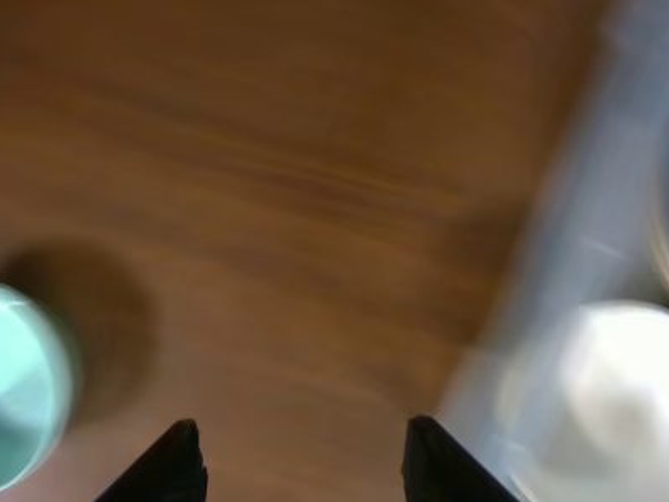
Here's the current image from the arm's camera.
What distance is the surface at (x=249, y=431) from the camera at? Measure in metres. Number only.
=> 0.339
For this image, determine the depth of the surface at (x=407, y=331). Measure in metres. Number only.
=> 0.341
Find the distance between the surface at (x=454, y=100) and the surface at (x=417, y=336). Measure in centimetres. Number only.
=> 14.6
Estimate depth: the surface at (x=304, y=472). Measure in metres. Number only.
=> 0.340
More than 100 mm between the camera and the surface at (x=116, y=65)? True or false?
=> true
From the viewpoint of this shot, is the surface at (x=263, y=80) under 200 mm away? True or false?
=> false
